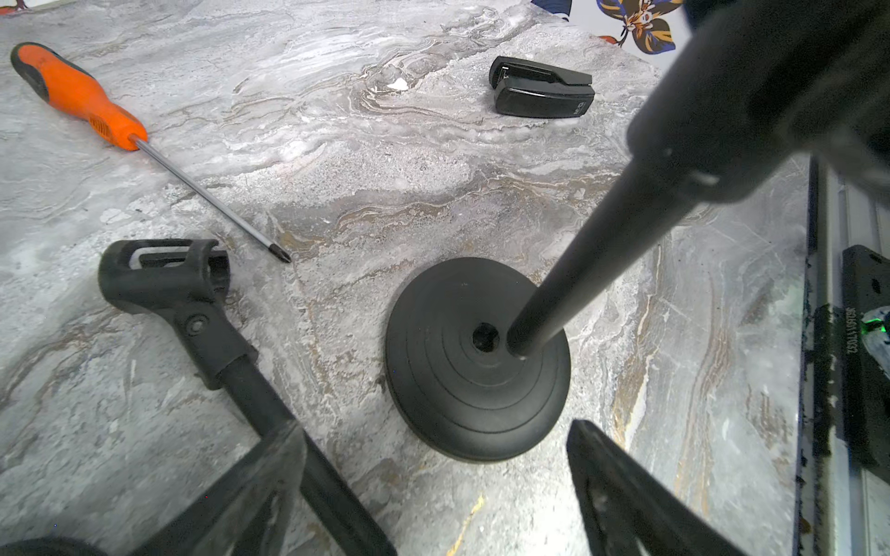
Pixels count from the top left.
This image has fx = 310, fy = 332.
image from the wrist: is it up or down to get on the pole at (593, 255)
up
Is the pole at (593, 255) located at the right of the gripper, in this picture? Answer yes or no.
yes
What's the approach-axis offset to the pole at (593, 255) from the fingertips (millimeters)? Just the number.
10
